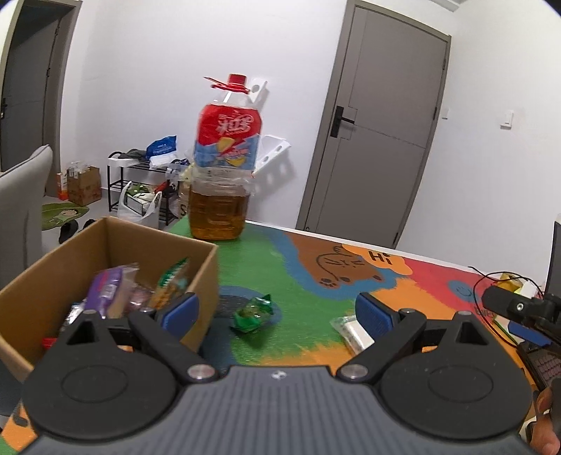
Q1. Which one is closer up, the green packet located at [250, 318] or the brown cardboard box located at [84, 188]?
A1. The green packet

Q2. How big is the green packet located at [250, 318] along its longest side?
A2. 5.2 cm

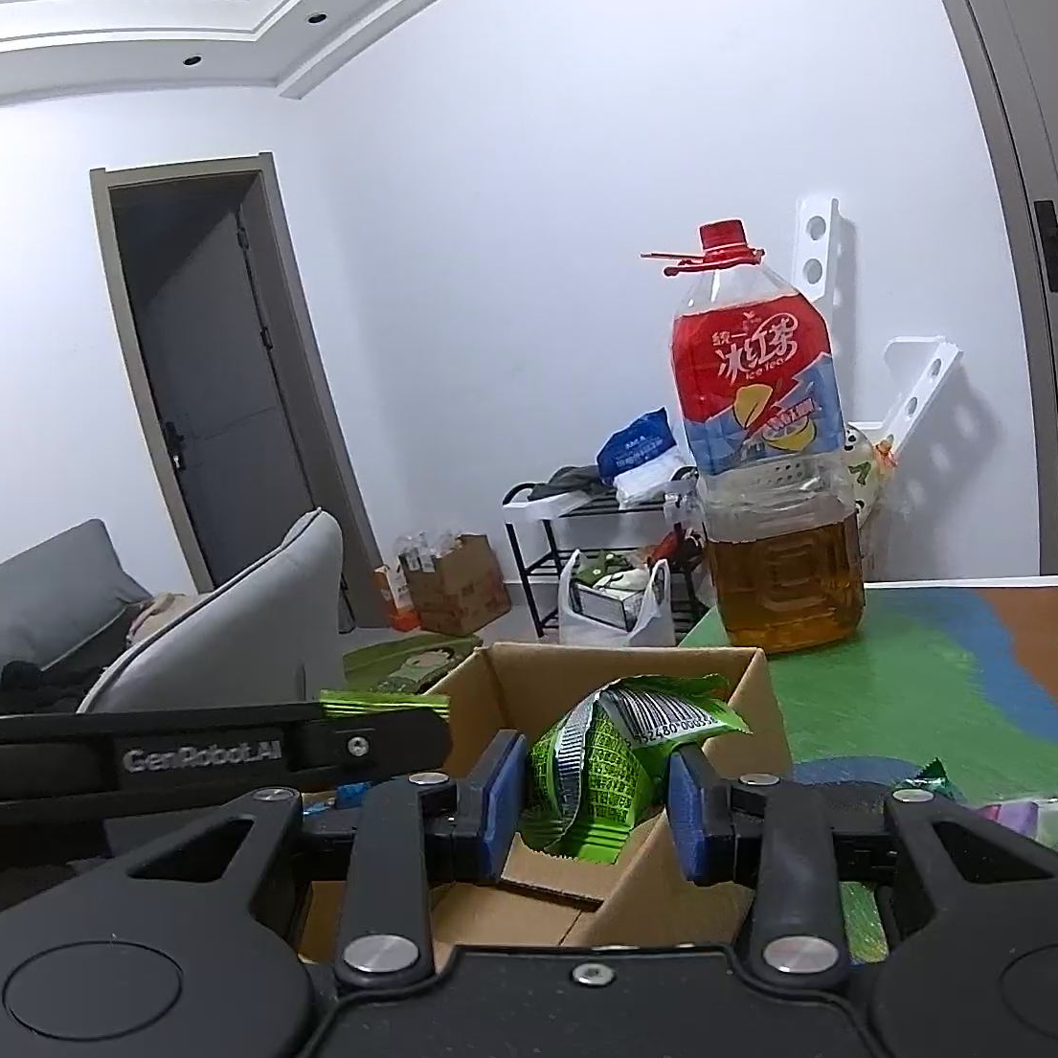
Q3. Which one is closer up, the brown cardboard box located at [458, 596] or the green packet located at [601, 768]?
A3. The green packet

